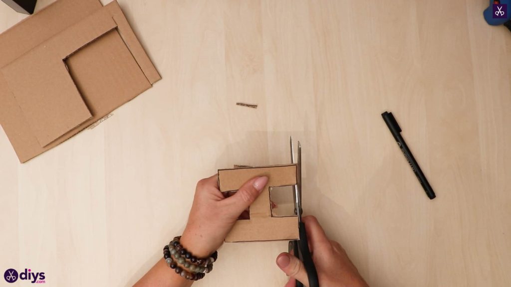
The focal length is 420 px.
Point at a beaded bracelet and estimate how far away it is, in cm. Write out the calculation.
Location: (184, 259)
Endpoints: (163, 250), (210, 271)
Apparent span = sqrt((210 - 163)**2 + (271 - 250)**2) = 51 px
True span ~ 7.2 cm
Depth = focal length * true span / apparent span = 420 * 7.2 / 51 = 59.3 cm
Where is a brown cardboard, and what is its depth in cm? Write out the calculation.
Location: (261, 204)
Endpoints: (253, 167), (269, 240)
Apparent span = sqrt((269 - 253)**2 + (240 - 167)**2) = 75 px
True span ~ 9.7 cm
Depth = focal length * true span / apparent span = 420 * 9.7 / 75 = 54.3 cm
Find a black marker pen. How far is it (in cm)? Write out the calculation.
Location: (407, 152)
Endpoints: (384, 111), (432, 198)
Apparent span = sqrt((432 - 384)**2 + (198 - 111)**2) = 99 px
True span ~ 14.9 cm
Depth = focal length * true span / apparent span = 420 * 14.9 / 99 = 63.2 cm
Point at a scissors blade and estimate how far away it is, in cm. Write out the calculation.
Location: (298, 180)
Endpoints: (291, 136), (298, 222)
Apparent span = sqrt((298 - 291)**2 + (222 - 136)**2) = 86 px
True span ~ 11.5 cm
Depth = focal length * true span / apparent span = 420 * 11.5 / 86 = 56.2 cm
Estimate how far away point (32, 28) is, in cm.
64.8
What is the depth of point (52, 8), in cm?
65.2
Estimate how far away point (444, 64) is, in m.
0.67
